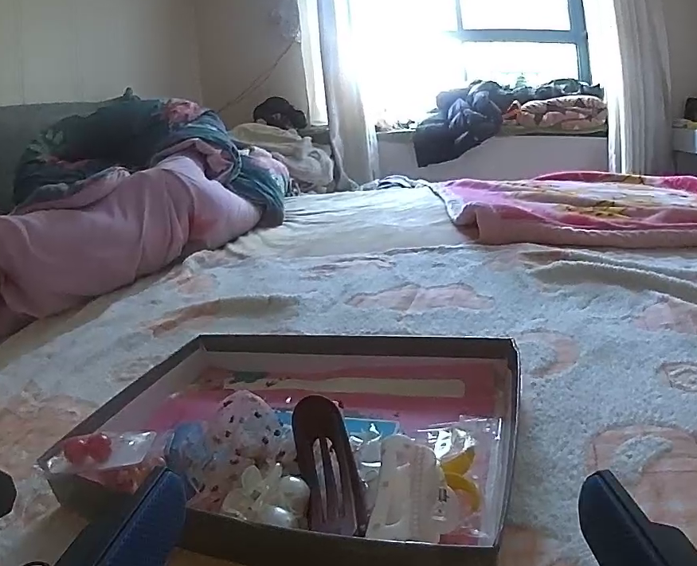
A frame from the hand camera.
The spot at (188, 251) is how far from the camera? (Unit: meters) About 1.035 meters
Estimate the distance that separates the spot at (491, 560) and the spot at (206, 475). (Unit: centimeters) About 17.3 centimeters
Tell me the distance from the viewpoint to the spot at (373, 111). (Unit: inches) About 113.8 inches
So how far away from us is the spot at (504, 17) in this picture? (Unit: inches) About 118.2 inches
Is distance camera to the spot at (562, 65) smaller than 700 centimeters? Yes
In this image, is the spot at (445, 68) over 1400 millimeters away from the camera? Yes
